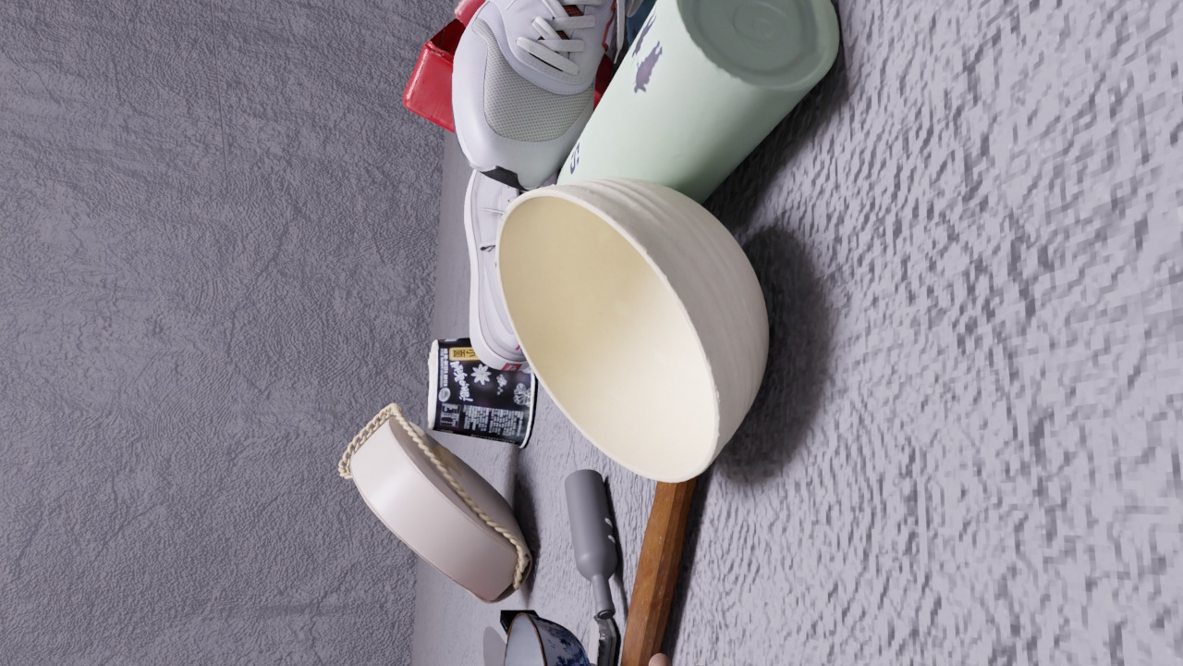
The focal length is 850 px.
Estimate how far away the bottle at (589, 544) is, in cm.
60.2
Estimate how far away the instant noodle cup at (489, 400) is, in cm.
97.5
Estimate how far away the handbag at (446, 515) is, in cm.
91.3
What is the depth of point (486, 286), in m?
0.78
